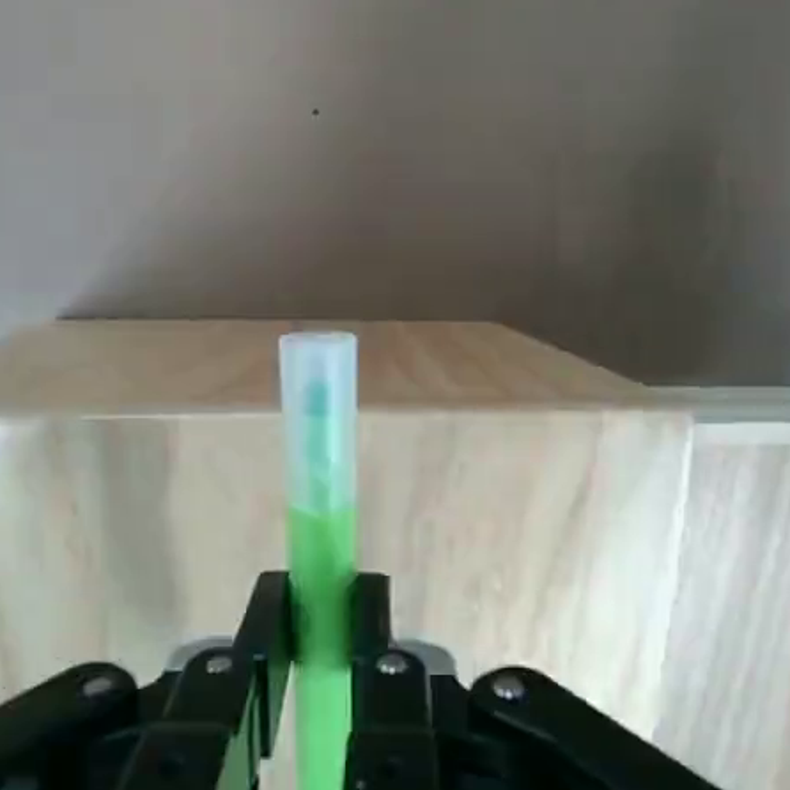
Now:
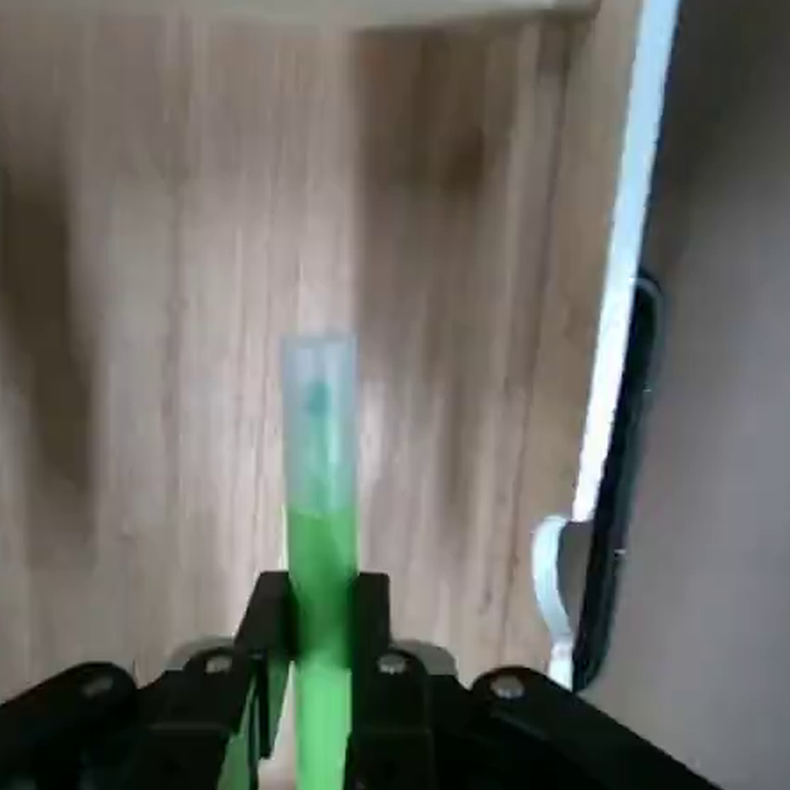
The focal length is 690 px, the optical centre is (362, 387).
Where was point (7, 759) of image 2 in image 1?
on the gripper
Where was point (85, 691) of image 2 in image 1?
on the gripper
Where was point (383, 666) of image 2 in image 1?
on the gripper
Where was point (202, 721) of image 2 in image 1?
on the gripper
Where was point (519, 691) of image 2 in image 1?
on the gripper
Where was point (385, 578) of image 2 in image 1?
on the gripper
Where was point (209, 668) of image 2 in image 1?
on the gripper
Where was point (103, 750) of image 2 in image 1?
on the gripper
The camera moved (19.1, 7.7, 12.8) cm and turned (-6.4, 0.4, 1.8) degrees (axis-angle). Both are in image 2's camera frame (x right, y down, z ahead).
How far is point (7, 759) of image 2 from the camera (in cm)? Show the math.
Match in image 1: it moves with the camera, so can't triangulate
Depth by eye: about 8.8 cm
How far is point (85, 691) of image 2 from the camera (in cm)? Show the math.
Match in image 1: it moves with the camera, so can't triangulate
Depth by eye: about 10.2 cm
